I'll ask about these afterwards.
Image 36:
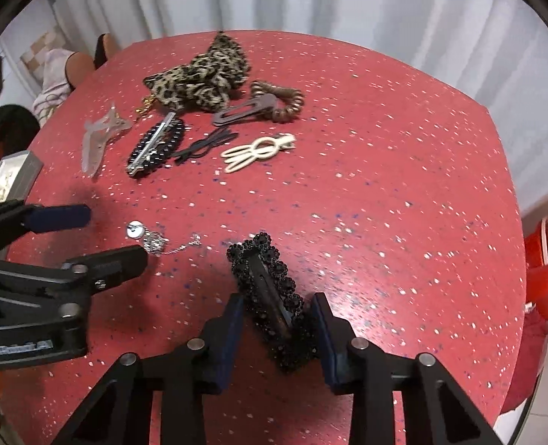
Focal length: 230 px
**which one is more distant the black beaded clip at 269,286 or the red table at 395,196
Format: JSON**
{"value": "red table"}

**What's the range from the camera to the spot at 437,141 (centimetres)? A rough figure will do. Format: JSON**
{"value_cm": 18}

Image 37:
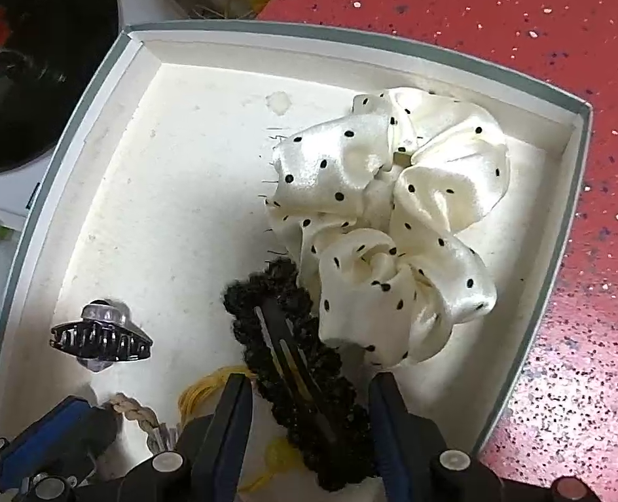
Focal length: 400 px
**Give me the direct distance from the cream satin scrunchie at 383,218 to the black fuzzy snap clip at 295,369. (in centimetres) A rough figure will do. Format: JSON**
{"value_cm": 5}

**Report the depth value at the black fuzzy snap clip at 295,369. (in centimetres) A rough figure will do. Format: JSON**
{"value_cm": 12}

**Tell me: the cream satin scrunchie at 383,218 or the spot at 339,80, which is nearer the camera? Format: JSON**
{"value": "cream satin scrunchie at 383,218"}

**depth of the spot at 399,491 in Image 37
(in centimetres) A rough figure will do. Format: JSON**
{"value_cm": 7}

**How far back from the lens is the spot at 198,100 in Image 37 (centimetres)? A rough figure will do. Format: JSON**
{"value_cm": 18}

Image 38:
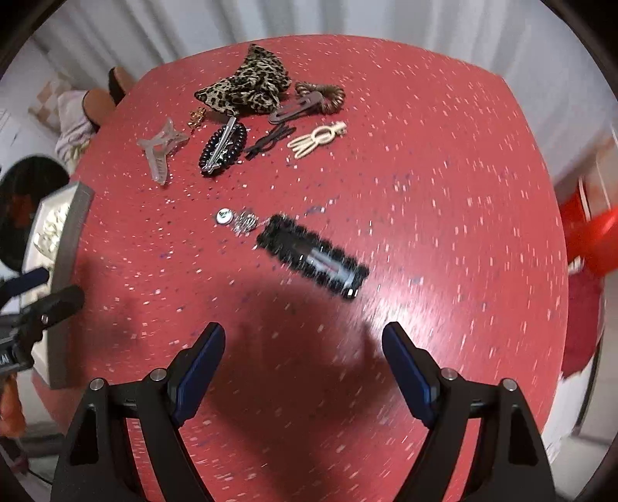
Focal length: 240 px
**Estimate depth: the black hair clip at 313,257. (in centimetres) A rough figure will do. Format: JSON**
{"value_cm": 16}

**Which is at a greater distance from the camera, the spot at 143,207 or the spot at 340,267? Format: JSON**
{"value": "spot at 143,207"}

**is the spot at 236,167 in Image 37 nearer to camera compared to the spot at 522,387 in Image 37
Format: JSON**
{"value": false}

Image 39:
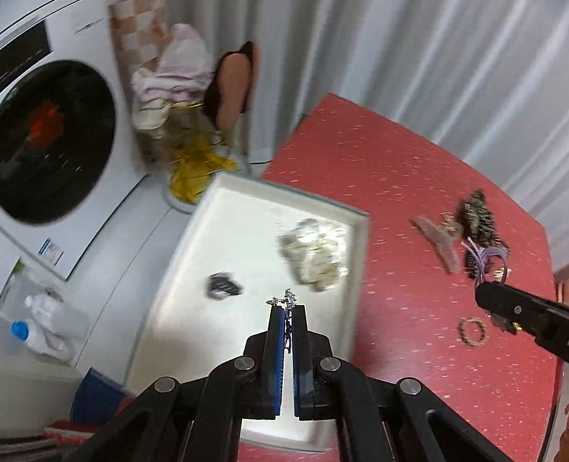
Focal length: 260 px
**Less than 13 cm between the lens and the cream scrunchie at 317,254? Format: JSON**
{"value": false}

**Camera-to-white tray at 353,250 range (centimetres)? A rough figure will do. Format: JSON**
{"value_cm": 32}

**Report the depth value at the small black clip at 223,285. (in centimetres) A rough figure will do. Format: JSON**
{"value_cm": 26}

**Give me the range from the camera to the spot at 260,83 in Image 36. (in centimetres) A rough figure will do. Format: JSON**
{"value_cm": 18}

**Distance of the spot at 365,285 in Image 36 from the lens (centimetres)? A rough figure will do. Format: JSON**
{"value_cm": 13}

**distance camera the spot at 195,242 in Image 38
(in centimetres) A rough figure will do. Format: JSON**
{"value_cm": 18}

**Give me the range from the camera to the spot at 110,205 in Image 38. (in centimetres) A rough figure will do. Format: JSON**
{"value_cm": 22}

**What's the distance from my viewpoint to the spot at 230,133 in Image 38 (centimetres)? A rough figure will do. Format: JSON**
{"value_cm": 19}

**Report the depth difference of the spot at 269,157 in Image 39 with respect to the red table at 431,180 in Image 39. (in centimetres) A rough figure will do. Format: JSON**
{"value_cm": 67}

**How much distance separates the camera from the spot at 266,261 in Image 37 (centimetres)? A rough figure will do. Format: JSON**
{"value_cm": 15}

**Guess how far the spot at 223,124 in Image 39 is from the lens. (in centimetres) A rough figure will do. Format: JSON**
{"value_cm": 66}

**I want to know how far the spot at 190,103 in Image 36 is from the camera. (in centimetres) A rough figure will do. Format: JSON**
{"value_cm": 19}

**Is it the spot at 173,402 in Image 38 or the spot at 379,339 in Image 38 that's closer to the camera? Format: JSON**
{"value": "spot at 173,402 in Image 38"}

